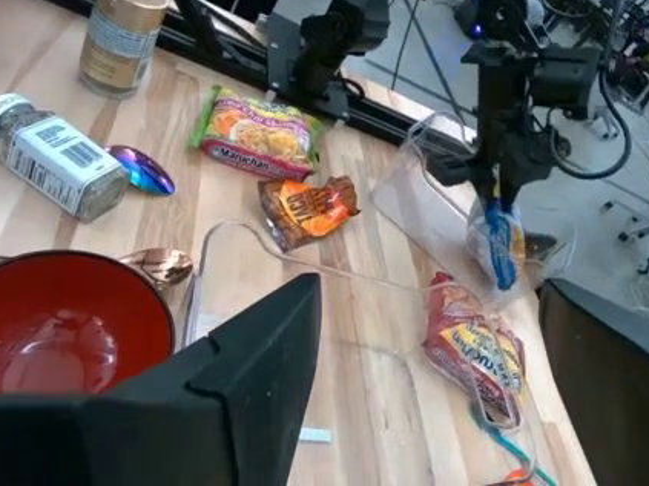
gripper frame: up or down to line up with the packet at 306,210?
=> Down
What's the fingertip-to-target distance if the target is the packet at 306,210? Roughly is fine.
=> 45 cm
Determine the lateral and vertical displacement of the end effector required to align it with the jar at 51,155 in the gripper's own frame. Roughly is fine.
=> Left: 27 cm, down: 4 cm
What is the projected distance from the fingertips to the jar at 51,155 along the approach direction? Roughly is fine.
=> 27 cm
